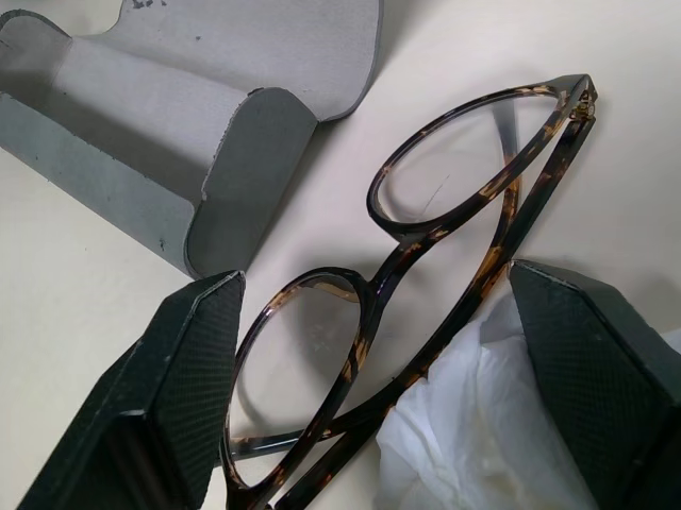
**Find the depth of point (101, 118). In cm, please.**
17.0 centimeters.

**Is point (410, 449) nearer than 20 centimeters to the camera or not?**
Yes.

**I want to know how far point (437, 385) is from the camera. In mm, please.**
93 millimeters.

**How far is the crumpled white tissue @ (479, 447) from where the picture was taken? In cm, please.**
8.0 centimeters.

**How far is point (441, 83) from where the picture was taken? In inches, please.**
5.3 inches.

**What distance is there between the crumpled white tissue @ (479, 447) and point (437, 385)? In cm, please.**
1.6 centimeters.

